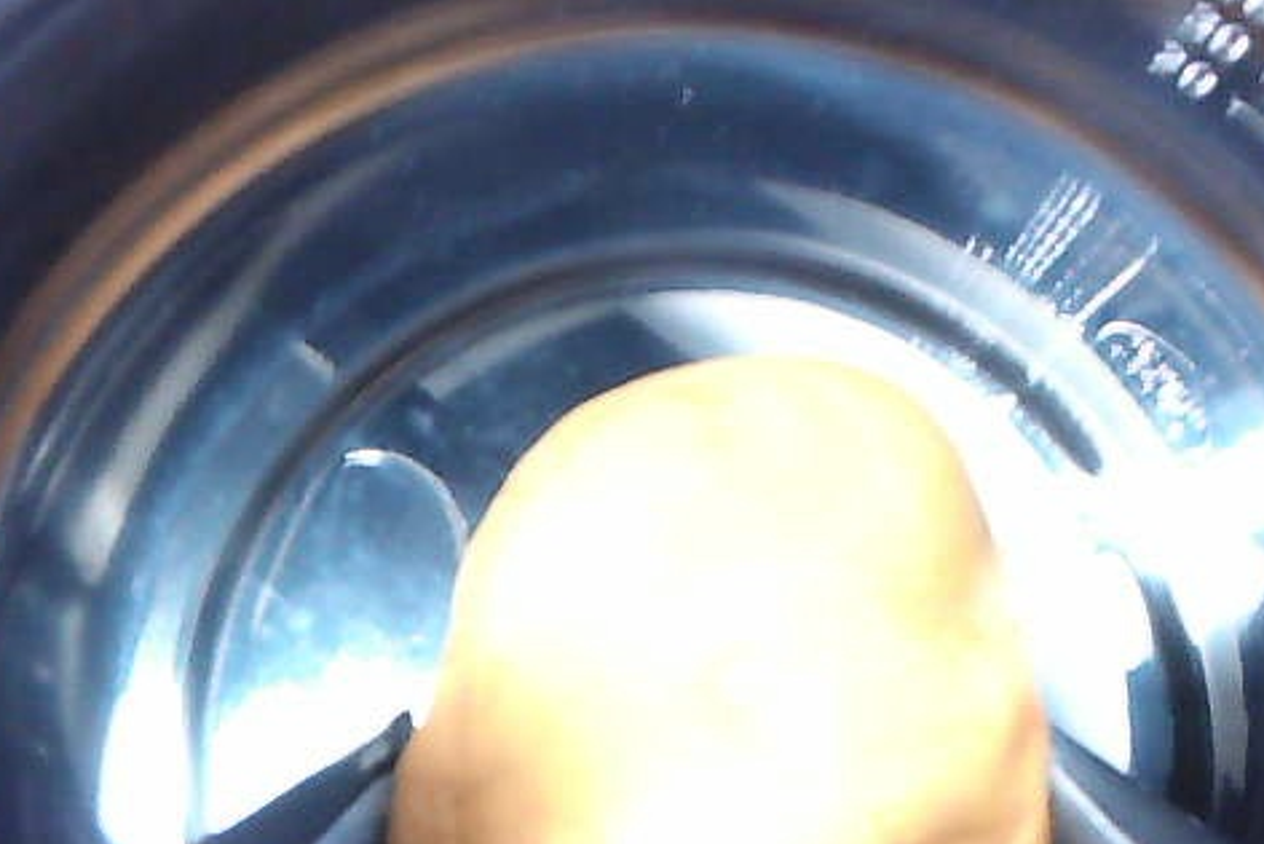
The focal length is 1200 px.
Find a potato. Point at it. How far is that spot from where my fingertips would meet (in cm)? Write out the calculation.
Where the fingertips would meet: at (711, 741), depth ~ 13.4 cm
Potato: at (719, 756), depth ~ 9.3 cm
Forward = object depth - fingertip depth = 9.3 - 13.4 = -4.1 cm
Right of the fingertips ~ 0.1 cm
Down from the fingertips ~ -0.7 cm
Total distance = sqrt(forward**2 + right**2 + down**2) = sqrt((-4.1)**2 + 0.1**2 + (-0.7)**2) = 4.2 cm
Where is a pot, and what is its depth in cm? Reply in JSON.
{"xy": [159, 405], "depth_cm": 15.7}
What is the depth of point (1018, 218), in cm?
15.5
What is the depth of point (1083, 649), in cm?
17.3
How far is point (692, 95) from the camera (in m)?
0.152
